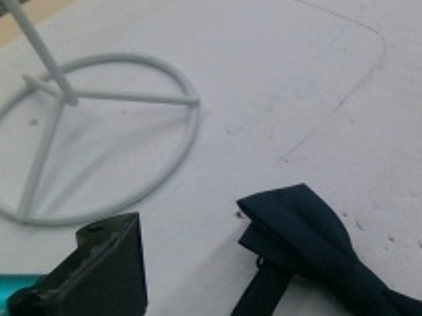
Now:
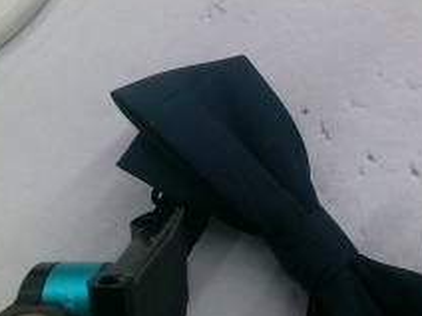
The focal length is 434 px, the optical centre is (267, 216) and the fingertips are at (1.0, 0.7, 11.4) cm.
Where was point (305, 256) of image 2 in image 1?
[353, 288]
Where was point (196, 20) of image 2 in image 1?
[271, 168]
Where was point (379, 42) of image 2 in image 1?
[387, 171]
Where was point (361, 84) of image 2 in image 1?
[379, 196]
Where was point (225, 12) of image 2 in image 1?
[288, 162]
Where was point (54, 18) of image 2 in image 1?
[184, 173]
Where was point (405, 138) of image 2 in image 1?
[412, 226]
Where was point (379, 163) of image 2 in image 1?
[397, 242]
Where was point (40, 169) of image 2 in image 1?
[178, 260]
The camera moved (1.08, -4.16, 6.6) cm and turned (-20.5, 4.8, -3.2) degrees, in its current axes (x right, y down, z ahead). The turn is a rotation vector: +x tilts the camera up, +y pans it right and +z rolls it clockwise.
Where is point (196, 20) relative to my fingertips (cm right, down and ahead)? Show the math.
Same point in image 1: (271, 168)
Lens distortion: small
With the camera's turn undone = (271, 168) rotated by (20.5, -4.8, 3.2) degrees = (240, -4)
Shift in x = 240 − 196 = 44 px
Pixels from centre = 240 − 267 = -27 px
Depth = (focal length × move right − pixels from centre × move ahead) ÷ shift = (434 × 1.08 − (-27) × 6.6) ÷ 44 = (468.72 − (-178.2)) ÷ 44 = 646.92 ÷ 44 = 14.7 cm
Right of the camera = (x − centre x) × depth ÷ focal length = (196 − 267) × 14.7 ÷ 434 = -2.4 cm
Down from the camera = (y − centre y) × depth ÷ focal length = (20 − 216) × 14.7 ÷ 434 = -6.6 cm
Offset = (right, down, depth) − fingertips = (-2.4, -6.6, 14.7) − (1.0, 0.7, 11.4) = (-3.4, -7.3, 3.3) cm
Between the fingers? no
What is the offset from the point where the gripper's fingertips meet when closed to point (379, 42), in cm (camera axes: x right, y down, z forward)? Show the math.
Same point in image 1: (387, 171)
Lens distortion: small
With the camera's turn undone = (387, 171) rotated by (20.5, -4.8, 3.2) degrees = (366, 10)
Shift in y = 10 − 42 = -32 px
Pixels from centre = 10 − 216 = -206 px
Depth = (focal length × move down − pixels from centre × move ahead) ÷ shift = (434 × (-4.16) − (-206) × 6.6) ÷ (-32) = (-1805.44 − (-1359.6)) ÷ (-32) = -445.84 ÷ (-32) = 13.9 cm
Right of the camera = (x − centre x) × depth ÷ focal length = (379 − 267) × 13.9 ÷ 434 = 3.6 cm
Down from the camera = (y − centre y) × depth ÷ focal length = (42 − 216) × 13.9 ÷ 434 = -5.6 cm
Offset = (right, down, depth) − fingertips = (3.6, -5.6, 13.9) − (1.0, 0.7, 11.4) = (2.6, -6.3, 2.5) cm
Between the fingers? no
